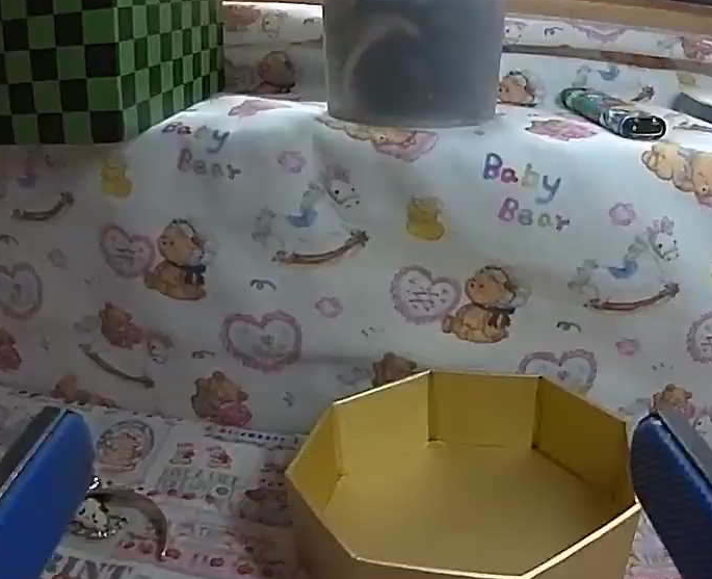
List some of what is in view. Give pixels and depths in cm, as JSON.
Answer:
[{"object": "lidded plastic tub", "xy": [416, 6], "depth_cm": 23.2}, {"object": "jewelry", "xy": [154, 515], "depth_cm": 24.1}, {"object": "lighter", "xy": [613, 115], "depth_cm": 25.2}]

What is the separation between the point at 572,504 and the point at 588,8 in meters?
0.285

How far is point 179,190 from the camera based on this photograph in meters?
0.257

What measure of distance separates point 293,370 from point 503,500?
0.357ft

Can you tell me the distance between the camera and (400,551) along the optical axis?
22.4cm

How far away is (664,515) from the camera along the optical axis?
0.301 ft

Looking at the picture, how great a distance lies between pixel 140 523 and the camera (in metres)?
0.235

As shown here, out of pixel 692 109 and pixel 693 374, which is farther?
pixel 692 109

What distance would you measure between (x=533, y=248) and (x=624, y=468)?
94 mm

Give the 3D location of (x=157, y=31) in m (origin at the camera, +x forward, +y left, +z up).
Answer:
(0.246, 0.085, 0.108)

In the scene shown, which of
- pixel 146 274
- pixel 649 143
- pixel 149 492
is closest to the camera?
pixel 649 143

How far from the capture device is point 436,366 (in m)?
0.276

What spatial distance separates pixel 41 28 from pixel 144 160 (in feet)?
0.234

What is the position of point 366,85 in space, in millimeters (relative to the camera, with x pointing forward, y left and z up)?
(252, -4, 83)

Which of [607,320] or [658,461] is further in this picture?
[607,320]

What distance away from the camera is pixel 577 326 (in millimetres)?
262

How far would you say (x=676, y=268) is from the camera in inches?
9.34

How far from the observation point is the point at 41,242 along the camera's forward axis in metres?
0.277
